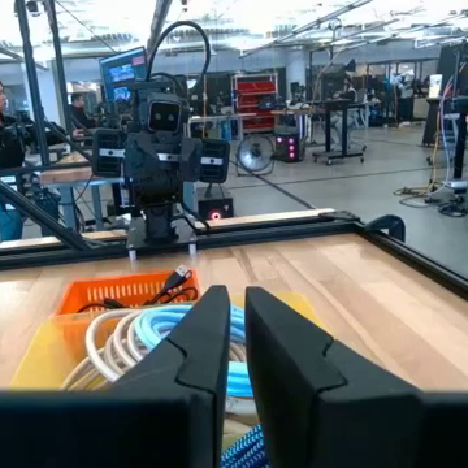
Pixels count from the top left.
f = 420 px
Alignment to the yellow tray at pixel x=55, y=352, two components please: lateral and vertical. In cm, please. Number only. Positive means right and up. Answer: (-14.7, -19.1)
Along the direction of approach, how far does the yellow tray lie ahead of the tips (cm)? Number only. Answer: 23.6
